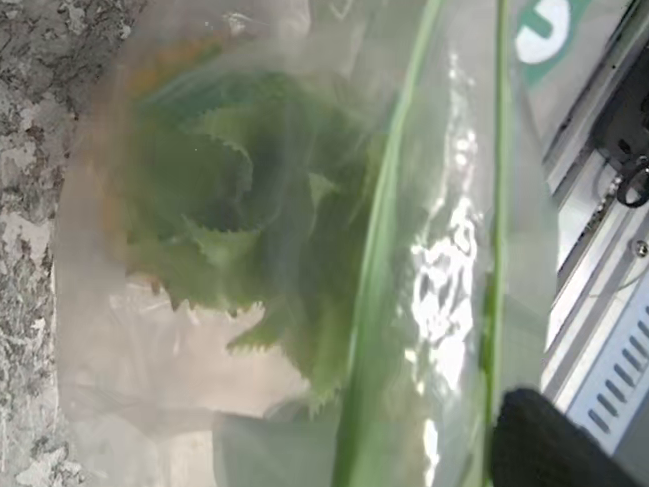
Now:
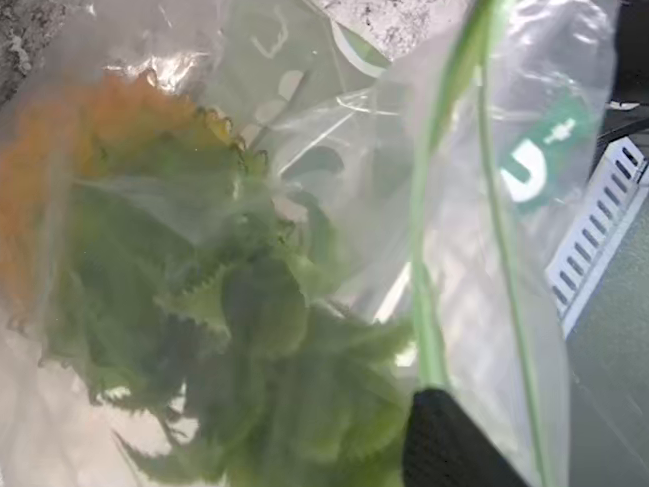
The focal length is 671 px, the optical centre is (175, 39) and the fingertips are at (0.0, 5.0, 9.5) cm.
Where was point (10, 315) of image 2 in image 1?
[115, 273]
